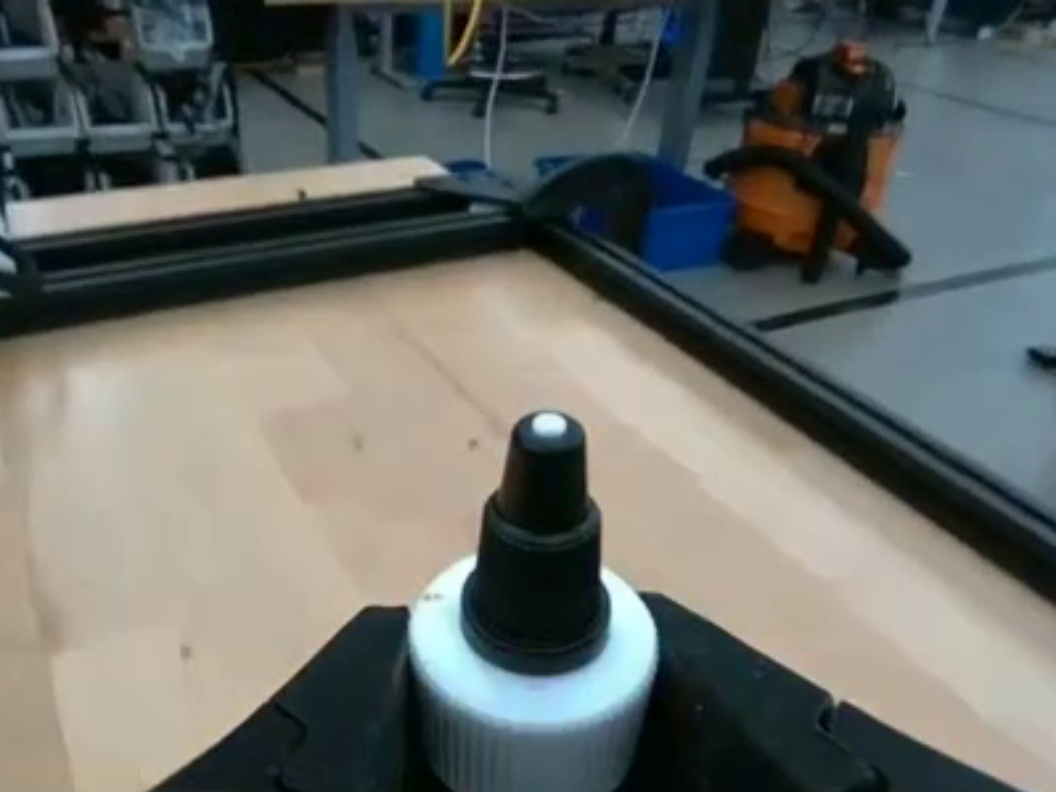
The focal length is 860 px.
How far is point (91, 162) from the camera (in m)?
1.80
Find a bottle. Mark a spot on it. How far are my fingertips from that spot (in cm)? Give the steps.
Where the fingertips would meet: at (521, 629), depth ≈ 10.9 cm
Bottle: at (530, 621), depth ≈ 8.1 cm
Ahead = object depth - fingertip depth = 8.1 - 10.9 = -2.8 cm
Right of the fingertips ≈ -0.2 cm
Down from the fingertips ≈ -0.6 cm
Total distance = √(ahead² + right² + down²) = √((-2.8)² + (-0.2)² + (-0.6)²) = 2.9 cm
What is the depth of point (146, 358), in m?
0.39
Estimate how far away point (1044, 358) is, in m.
2.17
